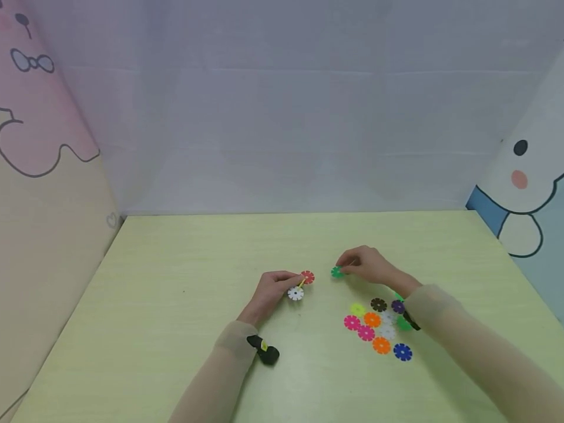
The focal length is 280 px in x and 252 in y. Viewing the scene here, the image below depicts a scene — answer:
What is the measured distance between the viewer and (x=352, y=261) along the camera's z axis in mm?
596

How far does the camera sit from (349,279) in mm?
634

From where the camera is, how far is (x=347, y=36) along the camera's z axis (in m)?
0.53

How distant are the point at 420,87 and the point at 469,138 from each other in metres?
0.20

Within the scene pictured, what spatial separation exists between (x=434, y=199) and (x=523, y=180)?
188 millimetres

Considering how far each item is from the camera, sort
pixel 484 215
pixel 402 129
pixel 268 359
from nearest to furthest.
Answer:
pixel 268 359 < pixel 402 129 < pixel 484 215

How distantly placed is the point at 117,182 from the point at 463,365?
835 millimetres

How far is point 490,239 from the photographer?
710mm

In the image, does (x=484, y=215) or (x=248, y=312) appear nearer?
(x=248, y=312)

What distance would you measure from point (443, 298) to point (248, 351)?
0.33 meters

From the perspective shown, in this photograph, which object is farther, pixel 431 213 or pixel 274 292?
pixel 431 213

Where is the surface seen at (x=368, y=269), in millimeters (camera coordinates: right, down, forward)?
(166, 123, 545)

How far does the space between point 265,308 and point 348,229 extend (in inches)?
13.61

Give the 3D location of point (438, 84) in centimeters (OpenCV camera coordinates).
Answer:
(34.0, -30.5, 61.8)

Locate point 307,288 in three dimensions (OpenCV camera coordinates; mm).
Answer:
(57, 192, 633)

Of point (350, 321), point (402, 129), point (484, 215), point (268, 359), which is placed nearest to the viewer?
point (268, 359)

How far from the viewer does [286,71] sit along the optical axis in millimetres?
551

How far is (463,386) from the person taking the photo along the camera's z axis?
1.589 feet

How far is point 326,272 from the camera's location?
0.65 m

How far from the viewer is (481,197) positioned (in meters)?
0.75

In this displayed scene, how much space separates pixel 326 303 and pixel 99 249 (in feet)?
1.83

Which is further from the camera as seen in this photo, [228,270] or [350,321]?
[228,270]

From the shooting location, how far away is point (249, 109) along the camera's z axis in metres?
0.59
